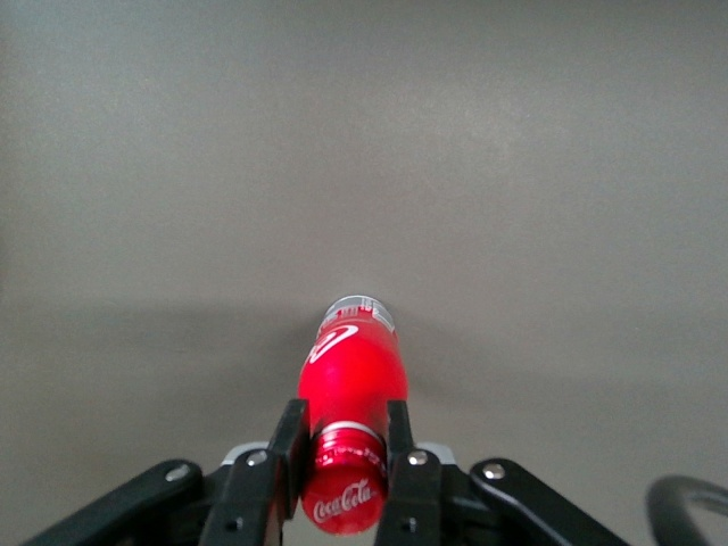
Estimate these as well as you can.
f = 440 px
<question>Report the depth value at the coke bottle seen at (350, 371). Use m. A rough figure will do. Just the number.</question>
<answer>0.17</answer>
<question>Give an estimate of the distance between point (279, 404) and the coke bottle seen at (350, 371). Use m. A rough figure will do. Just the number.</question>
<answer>0.16</answer>
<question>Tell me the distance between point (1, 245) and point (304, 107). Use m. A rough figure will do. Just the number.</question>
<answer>0.22</answer>
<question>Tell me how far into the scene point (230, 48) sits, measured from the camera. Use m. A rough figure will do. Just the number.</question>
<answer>0.28</answer>
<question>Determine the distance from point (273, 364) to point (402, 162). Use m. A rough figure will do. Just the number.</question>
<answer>0.16</answer>
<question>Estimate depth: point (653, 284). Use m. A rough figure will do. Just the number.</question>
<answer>0.31</answer>
